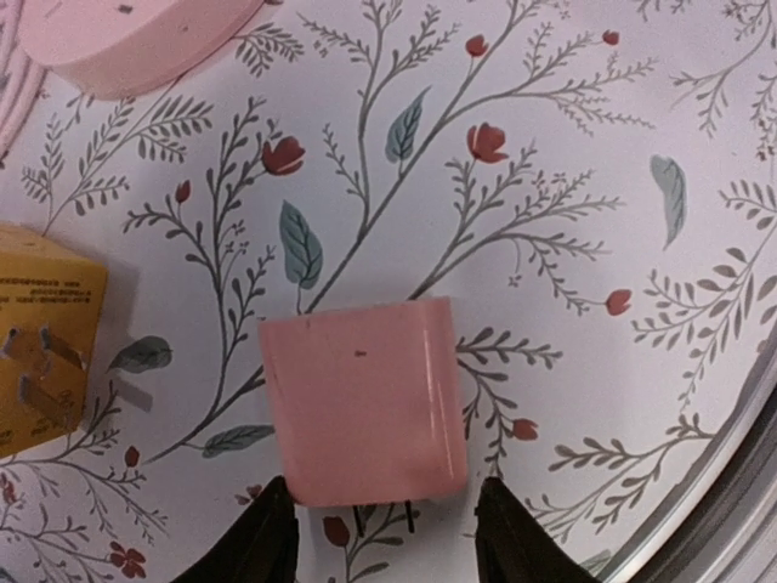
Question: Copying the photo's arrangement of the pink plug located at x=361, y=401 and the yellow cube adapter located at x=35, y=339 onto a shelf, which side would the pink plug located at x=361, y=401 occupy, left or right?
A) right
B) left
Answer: A

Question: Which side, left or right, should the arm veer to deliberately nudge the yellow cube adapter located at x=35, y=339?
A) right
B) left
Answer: B

